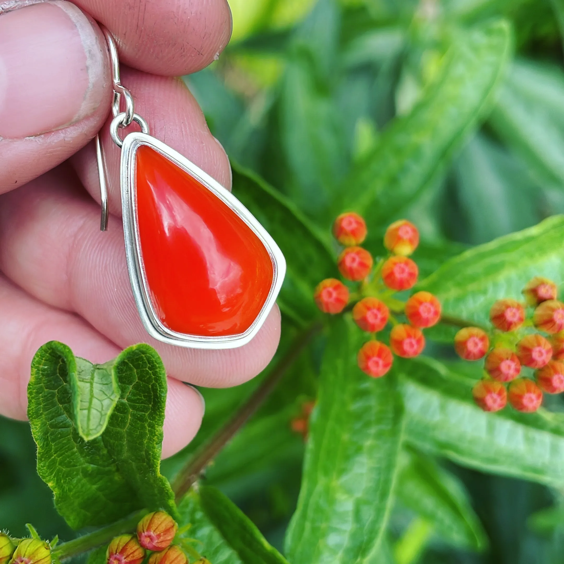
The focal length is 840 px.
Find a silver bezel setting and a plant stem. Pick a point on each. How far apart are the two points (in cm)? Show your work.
Silver bezel setting: pixel (136, 247), depth ≈ 11.5 cm
Plant stem: pixel (241, 414), depth ≈ 12.2 cm
Gap in the image plane ≈ 2.8 cm
Depth gap = 12.2 - 11.5 = 0.7 cm
Total distance = √(gap in the image plane² + depth gap²) = √(2.8² + 0.7²) = 2.9 cm
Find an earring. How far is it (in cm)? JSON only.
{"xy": [188, 241], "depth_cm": 11.4}
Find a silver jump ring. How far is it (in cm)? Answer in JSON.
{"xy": [122, 124], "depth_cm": 12.0}
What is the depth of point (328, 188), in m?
0.167
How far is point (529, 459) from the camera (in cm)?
12.7
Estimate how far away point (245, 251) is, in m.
0.117
